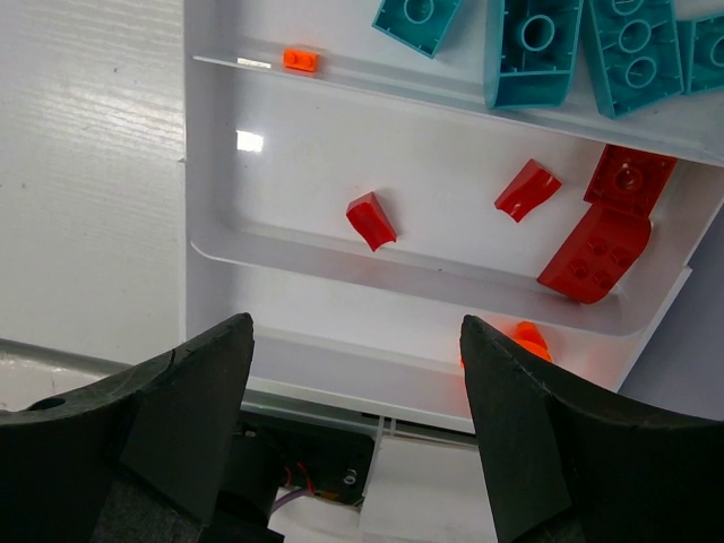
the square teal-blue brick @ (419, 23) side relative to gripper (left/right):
Right.
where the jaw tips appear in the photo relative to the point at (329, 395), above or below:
Above.
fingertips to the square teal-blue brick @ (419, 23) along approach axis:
127 mm.
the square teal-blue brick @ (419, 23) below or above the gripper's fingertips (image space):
Above.
